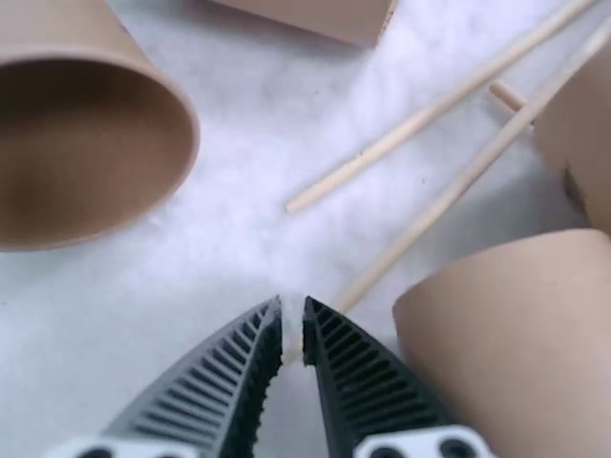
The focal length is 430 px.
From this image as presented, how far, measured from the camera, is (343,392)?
9.3cm

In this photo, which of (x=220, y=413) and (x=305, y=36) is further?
(x=305, y=36)

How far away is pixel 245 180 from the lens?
153 millimetres

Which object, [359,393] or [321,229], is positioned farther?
[321,229]

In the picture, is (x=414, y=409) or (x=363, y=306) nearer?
(x=414, y=409)

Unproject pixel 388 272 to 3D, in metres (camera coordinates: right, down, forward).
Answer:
(0.027, 0.014, 0.142)

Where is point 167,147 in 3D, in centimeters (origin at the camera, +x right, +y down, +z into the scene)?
(-4.5, -2.6, 14.0)

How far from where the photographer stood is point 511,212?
0.469 ft

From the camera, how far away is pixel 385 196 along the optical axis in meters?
0.148

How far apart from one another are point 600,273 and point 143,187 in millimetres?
130

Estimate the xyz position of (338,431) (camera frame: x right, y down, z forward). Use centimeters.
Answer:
(0.6, 4.0, 8.5)

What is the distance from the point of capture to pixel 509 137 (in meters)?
0.148

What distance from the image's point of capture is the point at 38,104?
149 mm

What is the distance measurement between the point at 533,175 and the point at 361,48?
76 mm

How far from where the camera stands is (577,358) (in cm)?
8.0

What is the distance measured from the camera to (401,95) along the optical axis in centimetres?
15.5

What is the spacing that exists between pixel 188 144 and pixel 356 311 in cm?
7.5

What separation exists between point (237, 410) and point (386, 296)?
0.068m

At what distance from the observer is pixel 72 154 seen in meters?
0.147

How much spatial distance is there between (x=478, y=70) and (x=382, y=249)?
0.242 ft

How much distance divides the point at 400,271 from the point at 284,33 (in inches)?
3.91
